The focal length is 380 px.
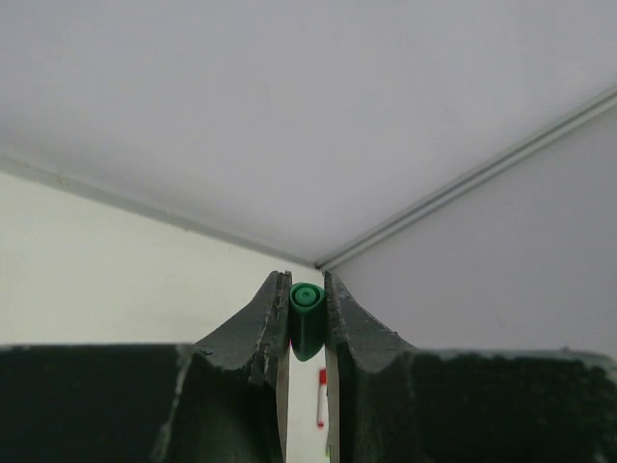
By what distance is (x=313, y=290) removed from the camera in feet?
0.402

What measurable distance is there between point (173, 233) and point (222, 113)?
183mm

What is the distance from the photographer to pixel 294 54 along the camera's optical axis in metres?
0.393

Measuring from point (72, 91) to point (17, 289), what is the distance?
0.183m

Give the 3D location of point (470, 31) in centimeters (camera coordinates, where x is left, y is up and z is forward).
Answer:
(-19.6, 24.6, 45.2)

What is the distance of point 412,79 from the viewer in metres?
0.487

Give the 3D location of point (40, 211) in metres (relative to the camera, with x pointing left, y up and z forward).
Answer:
(0.265, 0.023, 0.370)

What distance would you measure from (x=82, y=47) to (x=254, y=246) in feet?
1.376

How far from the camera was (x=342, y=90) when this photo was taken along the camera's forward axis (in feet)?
1.512

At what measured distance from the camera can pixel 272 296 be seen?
11.3 cm

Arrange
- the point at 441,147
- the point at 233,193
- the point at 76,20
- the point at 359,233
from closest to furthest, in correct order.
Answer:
the point at 76,20 < the point at 233,193 < the point at 441,147 < the point at 359,233

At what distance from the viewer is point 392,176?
67.9cm

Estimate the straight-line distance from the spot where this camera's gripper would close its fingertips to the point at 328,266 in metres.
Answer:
0.750

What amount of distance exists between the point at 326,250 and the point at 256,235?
0.722ft

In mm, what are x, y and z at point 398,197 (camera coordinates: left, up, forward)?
(-180, 76, 758)

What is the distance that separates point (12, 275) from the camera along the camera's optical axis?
31.8 cm

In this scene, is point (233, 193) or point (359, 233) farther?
point (359, 233)

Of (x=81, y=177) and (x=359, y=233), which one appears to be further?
(x=359, y=233)

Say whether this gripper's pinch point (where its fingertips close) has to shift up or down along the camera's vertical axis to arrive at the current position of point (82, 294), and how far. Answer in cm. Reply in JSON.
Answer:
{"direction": "down", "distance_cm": 3.9}

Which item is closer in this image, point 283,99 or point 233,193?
point 283,99

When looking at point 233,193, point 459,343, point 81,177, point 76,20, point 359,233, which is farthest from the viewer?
point 359,233

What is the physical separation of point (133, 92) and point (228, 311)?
0.300 meters

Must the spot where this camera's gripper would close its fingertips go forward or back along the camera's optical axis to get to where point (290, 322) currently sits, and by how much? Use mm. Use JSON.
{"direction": "back", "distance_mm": 32}

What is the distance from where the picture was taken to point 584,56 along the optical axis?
22.57 inches

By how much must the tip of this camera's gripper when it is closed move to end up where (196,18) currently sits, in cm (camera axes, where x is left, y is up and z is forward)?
(9.9, 20.7, 17.8)

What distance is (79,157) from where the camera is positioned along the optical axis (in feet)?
1.336

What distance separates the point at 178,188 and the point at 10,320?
25.3 centimetres
